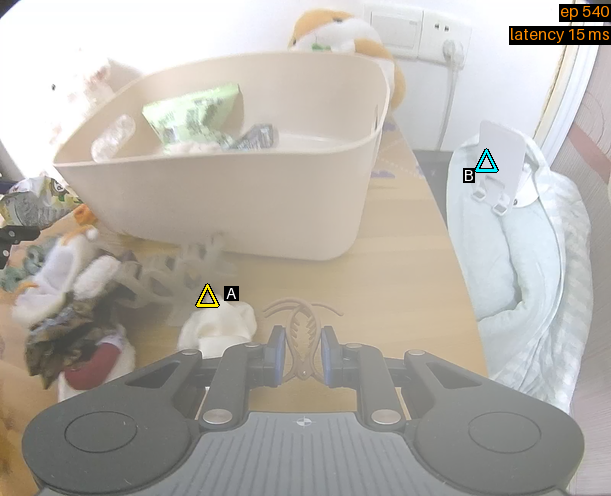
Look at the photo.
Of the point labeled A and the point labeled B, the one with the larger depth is the point labeled B.
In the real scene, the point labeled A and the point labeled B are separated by 14.1 inches, point to point.
